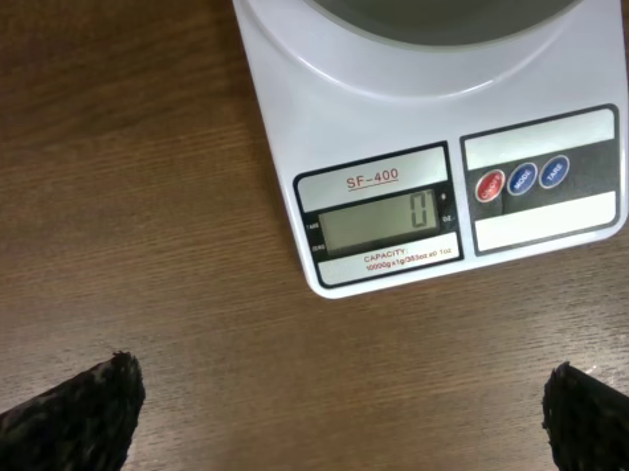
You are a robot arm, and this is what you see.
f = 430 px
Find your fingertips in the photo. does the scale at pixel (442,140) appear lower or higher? In the photo, the scale at pixel (442,140) appears higher than the fingertips.
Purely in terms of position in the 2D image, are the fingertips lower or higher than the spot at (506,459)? In the 2D image, the fingertips appear higher than the spot at (506,459).
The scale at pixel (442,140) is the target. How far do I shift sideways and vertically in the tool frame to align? You'd move 1.5in to the right and 1.1in up.
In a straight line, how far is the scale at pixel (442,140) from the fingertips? The gap is 4.8in.
